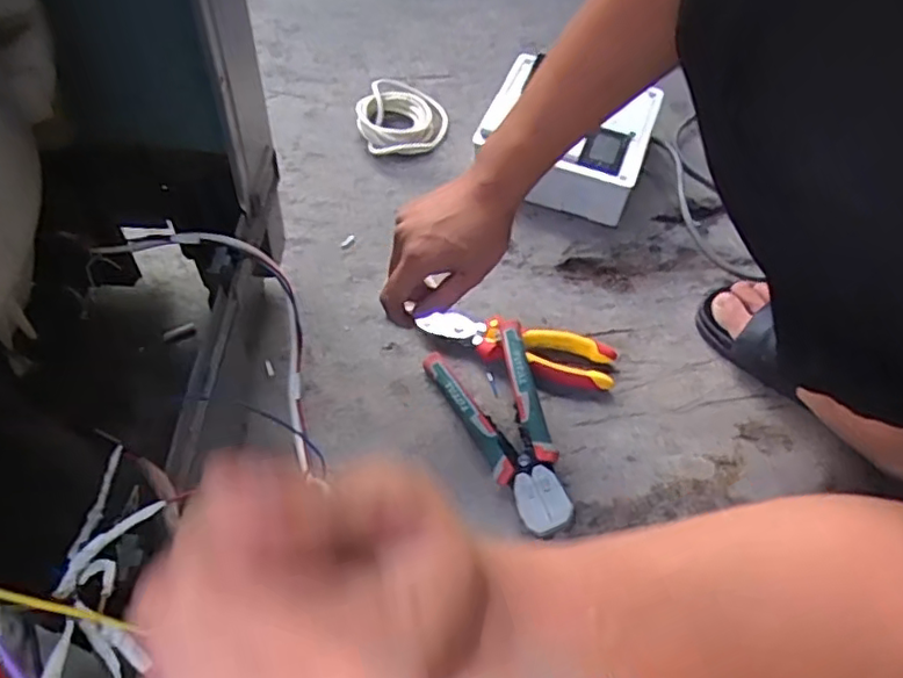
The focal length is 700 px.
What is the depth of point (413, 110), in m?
0.85
